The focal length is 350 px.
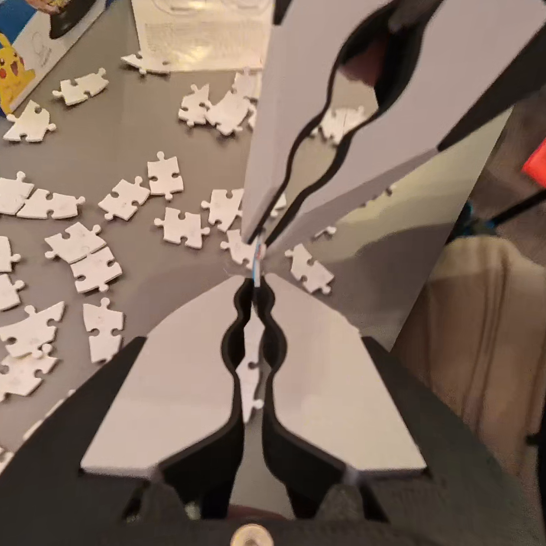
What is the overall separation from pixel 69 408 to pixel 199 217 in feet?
0.68

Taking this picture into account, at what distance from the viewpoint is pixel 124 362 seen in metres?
0.08

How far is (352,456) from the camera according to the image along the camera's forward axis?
6.2 centimetres

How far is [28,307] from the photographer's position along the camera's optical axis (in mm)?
216

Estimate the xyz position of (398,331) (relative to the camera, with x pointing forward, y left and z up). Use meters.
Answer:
(0.262, -0.092, -0.045)

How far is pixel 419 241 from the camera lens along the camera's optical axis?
0.30 meters

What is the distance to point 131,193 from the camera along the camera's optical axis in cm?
26.3

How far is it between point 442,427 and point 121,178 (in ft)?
0.89

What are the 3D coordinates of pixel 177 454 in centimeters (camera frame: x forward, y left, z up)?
(6.1, 1.8, -3.4)

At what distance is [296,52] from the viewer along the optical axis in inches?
4.21

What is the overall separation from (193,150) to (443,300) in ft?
0.86

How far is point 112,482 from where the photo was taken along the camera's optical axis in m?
0.06

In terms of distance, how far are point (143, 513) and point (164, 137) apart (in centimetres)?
29.0

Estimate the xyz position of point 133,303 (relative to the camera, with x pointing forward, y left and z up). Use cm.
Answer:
(23.3, 9.6, -2.2)

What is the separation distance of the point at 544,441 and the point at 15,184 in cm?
41.7

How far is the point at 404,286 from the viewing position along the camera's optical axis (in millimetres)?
279

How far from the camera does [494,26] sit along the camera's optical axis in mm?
105
